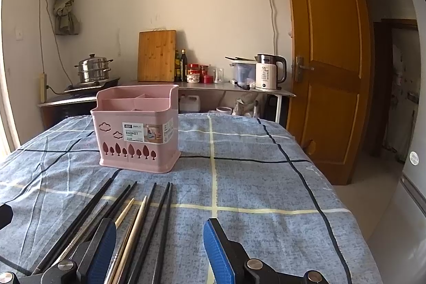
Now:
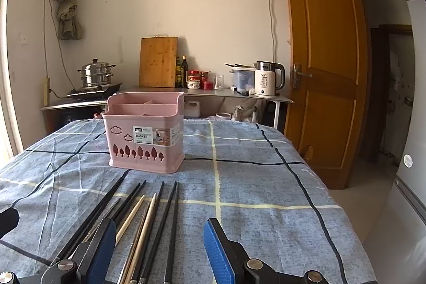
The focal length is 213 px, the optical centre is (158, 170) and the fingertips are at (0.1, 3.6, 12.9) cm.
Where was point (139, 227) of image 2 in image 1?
[125, 236]
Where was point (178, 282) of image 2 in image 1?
out of view
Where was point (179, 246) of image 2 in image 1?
[168, 258]
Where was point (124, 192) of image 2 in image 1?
[113, 195]
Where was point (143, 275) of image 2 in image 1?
out of view
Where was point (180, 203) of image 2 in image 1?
[172, 208]
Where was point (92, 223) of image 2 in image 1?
[77, 229]
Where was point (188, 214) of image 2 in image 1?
[180, 221]
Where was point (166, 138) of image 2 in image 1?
[159, 135]
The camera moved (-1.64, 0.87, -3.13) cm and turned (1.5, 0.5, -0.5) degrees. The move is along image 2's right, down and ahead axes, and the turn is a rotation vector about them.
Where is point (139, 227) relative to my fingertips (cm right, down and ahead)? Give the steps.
Same point in image 1: (125, 236)
Lens distortion: small
Corrected for the turn = (125, 236) rotated by (-1.5, -0.5, 0.5) degrees = (122, 242)
Parallax in x = 122 − 139 = -17 px
Pixels from centre = 122 − 158 = -36 px
Depth = (focal length × move right − pixels from centre × move ahead) ÷ parallax = (213 × (-1.64) − (-36) × (-3.13)) ÷ (-17) = (-349.32 − 112.68) ÷ (-17) = -462 ÷ (-17) = 27.2 cm
Right of the camera ≈ -2.5 cm
Down from the camera ≈ 7.5 cm
From the fingertips = (right, down, depth) − fingertips = (-2.5, 7.5, 27.2) − (0.1, 3.6, 12.9) = (-2.6, 3.9, 14.3) cm
Between the fingers? no
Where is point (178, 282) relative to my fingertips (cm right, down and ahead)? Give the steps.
Same point in image 1: out of view, so can't triangulate
Depth ≈ 19.2 cm
Right of the camera ≈ 2.0 cm
Down from the camera ≈ 11.2 cm
From the fingertips = (right, down, depth) − fingertips = (2.0, 11.2, 19.2) − (0.1, 3.6, 12.9) = (1.9, 7.6, 6.3) cm
Between the fingers? no
